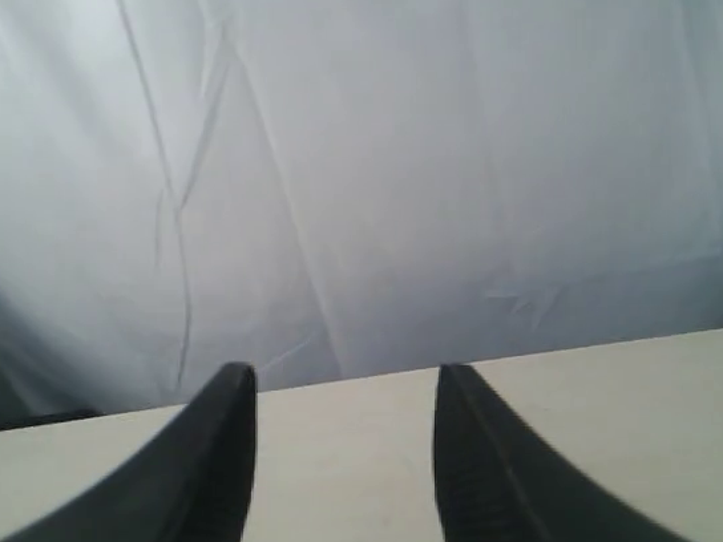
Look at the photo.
Now find how far the surface at (101, 266) is from the surface at (299, 182). [cm] Answer in JSON. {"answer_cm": 31.0}
Distance from camera to the surface at (424, 271): does it exceed 50 cm? Answer in JSON. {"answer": true}
Now determine: the surface at (226, 201) or the surface at (619, 145), which is farther from the camera? Answer in JSON. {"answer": "surface at (226, 201)"}
